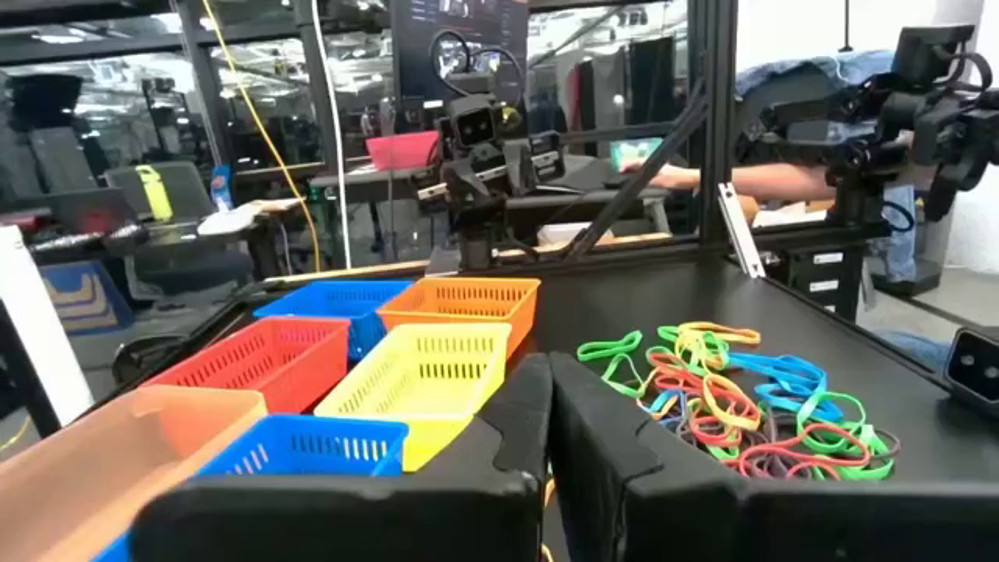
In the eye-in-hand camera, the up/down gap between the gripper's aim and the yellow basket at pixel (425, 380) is 19.3 cm down.
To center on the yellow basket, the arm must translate left.
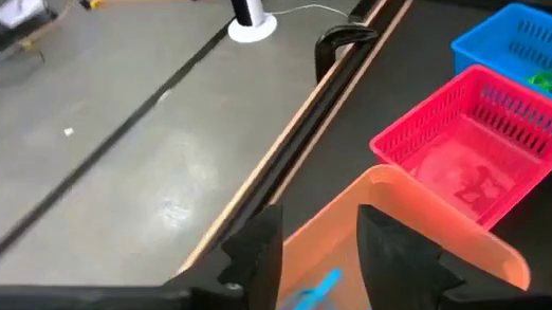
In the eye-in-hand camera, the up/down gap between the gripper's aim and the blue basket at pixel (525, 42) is 4.8 cm up.
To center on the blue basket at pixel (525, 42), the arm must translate right.
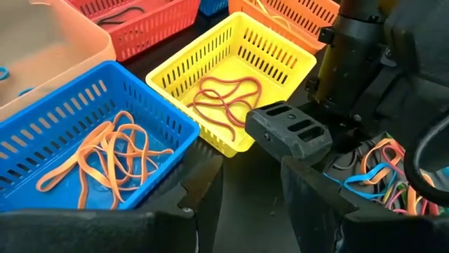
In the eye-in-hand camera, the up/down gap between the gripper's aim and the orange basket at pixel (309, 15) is 10.1 cm up.
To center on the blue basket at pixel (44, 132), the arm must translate left.
